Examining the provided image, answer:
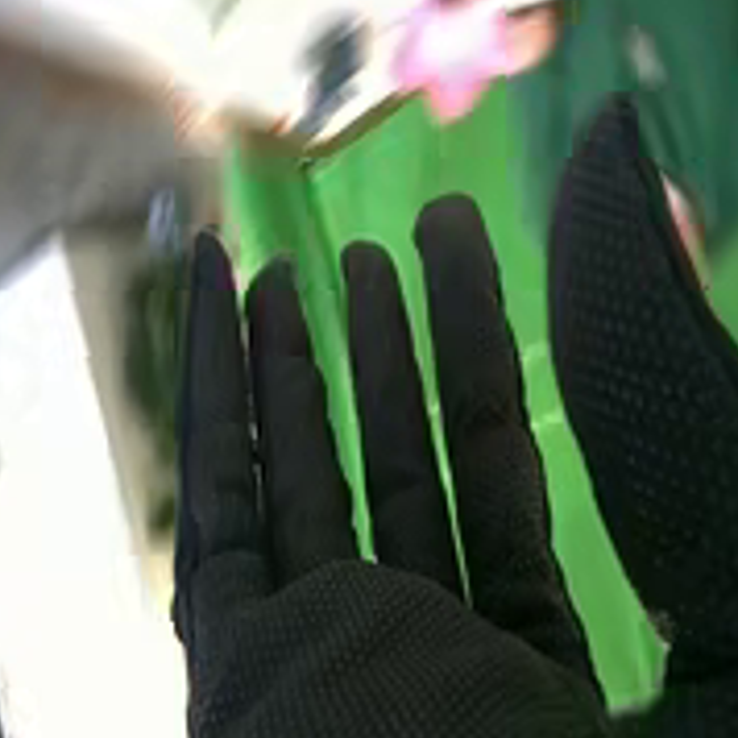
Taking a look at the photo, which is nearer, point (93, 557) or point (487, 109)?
point (487, 109)

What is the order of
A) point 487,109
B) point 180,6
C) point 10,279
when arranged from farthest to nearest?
1. point 10,279
2. point 487,109
3. point 180,6

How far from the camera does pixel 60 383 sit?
2.497 metres

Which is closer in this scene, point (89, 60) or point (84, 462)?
point (89, 60)

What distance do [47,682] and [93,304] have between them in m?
1.237

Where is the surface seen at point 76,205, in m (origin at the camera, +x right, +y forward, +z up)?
(-1.375, 2.208, 0.435)

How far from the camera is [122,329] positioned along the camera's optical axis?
2687 mm

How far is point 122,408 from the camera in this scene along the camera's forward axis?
2632mm

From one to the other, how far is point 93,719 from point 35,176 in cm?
174.1

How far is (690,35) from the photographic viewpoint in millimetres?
735

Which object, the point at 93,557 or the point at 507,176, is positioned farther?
the point at 93,557

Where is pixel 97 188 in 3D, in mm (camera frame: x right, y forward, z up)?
(-1282, 2214, 481)

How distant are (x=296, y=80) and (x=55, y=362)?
8.960 feet

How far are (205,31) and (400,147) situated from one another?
1.134 metres

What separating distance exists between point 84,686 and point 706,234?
3063 mm

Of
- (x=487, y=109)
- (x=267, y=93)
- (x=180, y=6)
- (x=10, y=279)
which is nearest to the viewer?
(x=180, y=6)

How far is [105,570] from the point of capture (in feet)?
8.423

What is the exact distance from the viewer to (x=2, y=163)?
1660mm

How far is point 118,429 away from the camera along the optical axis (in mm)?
2585

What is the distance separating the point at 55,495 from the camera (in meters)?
2.560

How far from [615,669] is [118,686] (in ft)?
8.236

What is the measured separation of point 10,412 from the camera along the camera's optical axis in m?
2.541

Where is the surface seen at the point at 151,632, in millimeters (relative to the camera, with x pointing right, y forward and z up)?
(-1180, 2567, -803)
